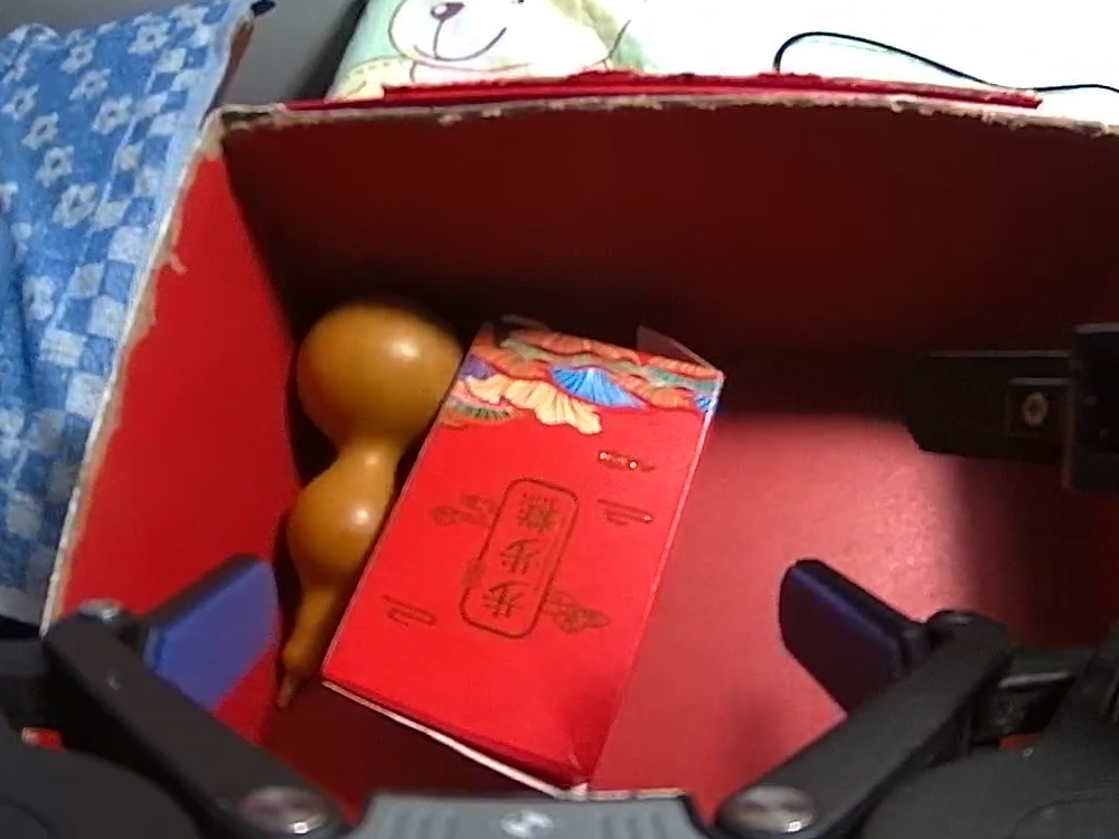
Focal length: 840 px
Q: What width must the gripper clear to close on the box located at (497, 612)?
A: 78 mm
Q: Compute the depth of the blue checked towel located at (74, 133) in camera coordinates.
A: 453 mm
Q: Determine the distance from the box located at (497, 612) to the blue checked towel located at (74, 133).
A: 422 mm
